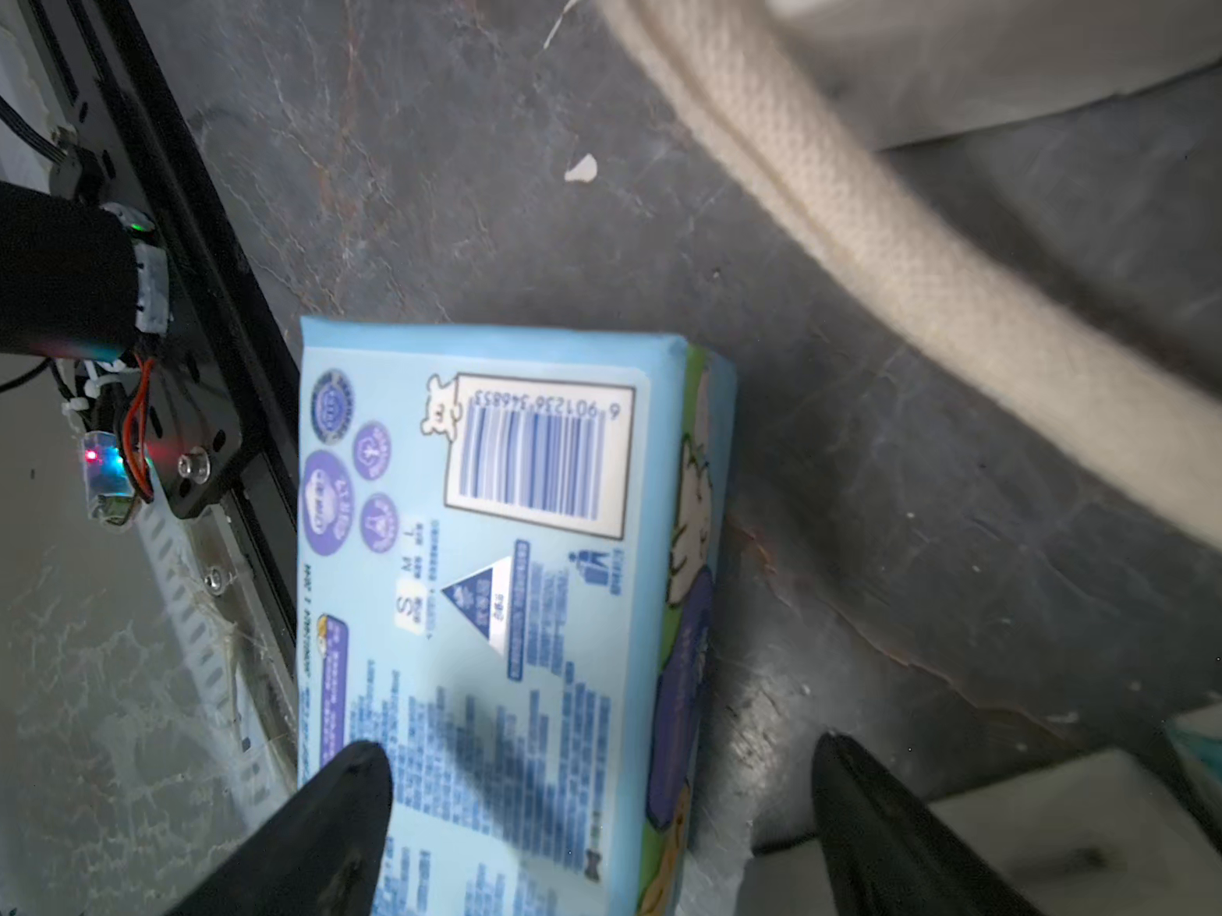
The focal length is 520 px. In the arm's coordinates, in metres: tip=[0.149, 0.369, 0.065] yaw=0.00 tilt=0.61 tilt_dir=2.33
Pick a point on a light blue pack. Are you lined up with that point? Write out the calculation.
Light blue pack: at (515, 525)
Where the gripper would land, going straight down: (603, 764)
Gap right in the image: about -0.016 m
Gap up in the image: about 0.040 m
Image right, in the arm's axes = (cos(yaw), sin(yaw)) = (cos(0.00), sin(0.00)) = (1.000, 0.000)
Image up, in the arm's axes = (-sin(yaw), cos(yaw)) = (0.000, 1.000)
Move = gap right * image right + gap up * image up = -0.016 * (1.000, 0.000) + 0.040 * (0.000, 1.000) = (-0.016, 0.040) m
New position = tip + move = (0.149, 0.369) + (-0.016, 0.040) = (0.133, 0.409) m
Distance to move = sqrt((-0.016)^2 + 0.040^2) = 0.043 m
Lined up (within 0.02 m)? 0.043 >= 0.02, so no
